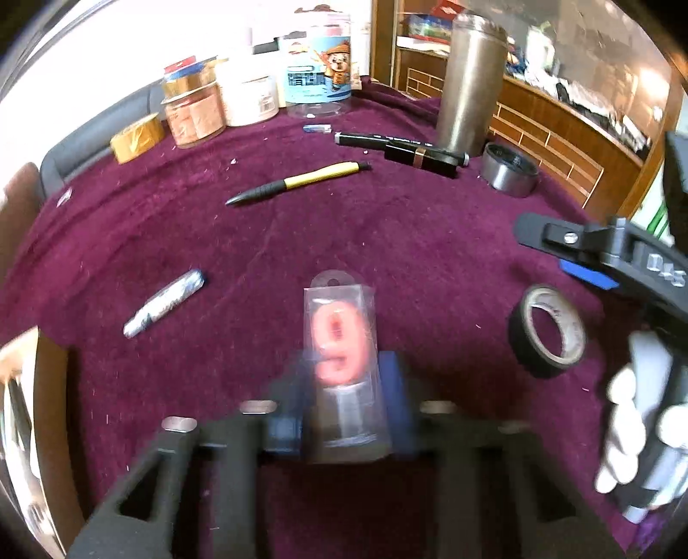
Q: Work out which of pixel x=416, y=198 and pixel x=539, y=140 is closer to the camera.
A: pixel x=416, y=198
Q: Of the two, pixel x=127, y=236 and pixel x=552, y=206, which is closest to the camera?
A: pixel x=127, y=236
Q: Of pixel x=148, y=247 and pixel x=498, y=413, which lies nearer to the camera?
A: pixel x=498, y=413
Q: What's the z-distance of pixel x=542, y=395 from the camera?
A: 11.3cm
